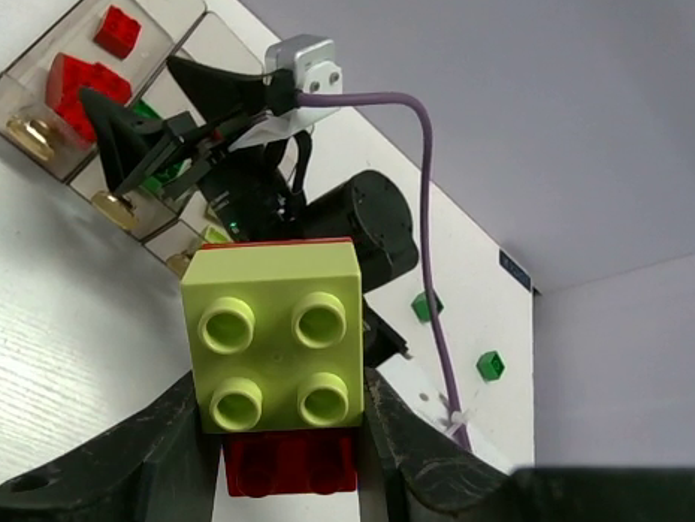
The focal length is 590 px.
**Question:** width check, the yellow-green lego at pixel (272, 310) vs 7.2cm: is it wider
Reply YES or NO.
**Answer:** NO

